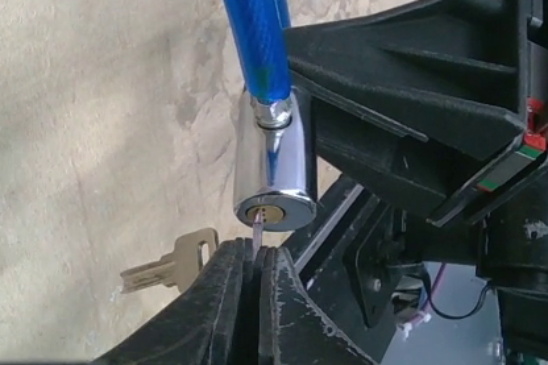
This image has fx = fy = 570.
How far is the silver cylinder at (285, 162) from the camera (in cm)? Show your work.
Real size ≈ 2.3 cm
Opposite edges: (236, 162), (314, 162)
Size in the image = 314 − 236 = 78 px
Depth = focal length × real size ÷ size in the image = 570 × 2.3 ÷ 78 = 16.8 cm
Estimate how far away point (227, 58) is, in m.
0.288
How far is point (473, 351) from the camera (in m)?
0.721
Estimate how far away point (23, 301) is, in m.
0.194
